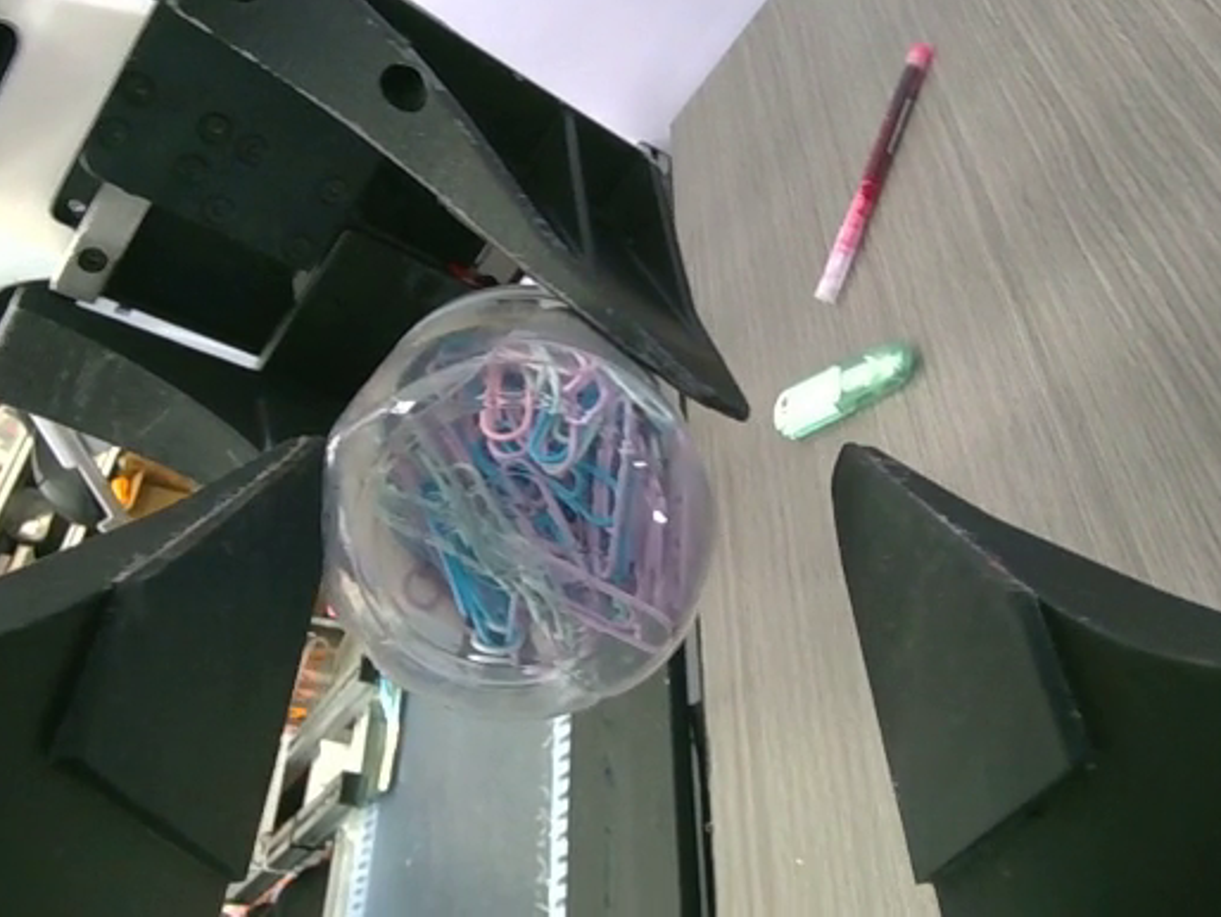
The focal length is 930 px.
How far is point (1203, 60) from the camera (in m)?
0.329
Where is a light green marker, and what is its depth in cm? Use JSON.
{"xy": [844, 390], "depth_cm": 43.0}
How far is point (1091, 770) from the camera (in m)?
0.072
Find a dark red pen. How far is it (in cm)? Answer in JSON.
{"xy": [875, 169], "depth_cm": 47.5}
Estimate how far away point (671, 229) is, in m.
0.194
